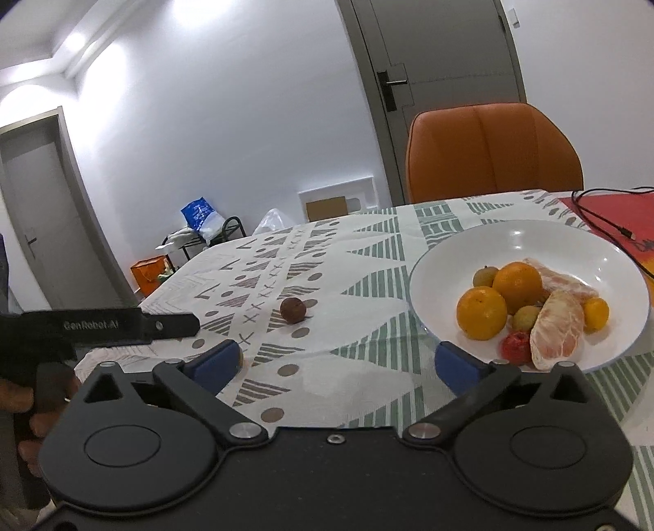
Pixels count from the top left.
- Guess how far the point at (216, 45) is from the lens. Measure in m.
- About 1.41 meters from the camera.
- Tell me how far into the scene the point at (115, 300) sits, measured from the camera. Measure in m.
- The camera is 2.32 meters from the point at (115, 300).
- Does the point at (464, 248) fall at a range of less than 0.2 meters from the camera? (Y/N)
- N
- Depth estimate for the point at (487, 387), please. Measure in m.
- Somewhere near 0.07 meters.
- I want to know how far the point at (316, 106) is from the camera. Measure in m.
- The point at (316, 106) sits about 1.54 meters away.
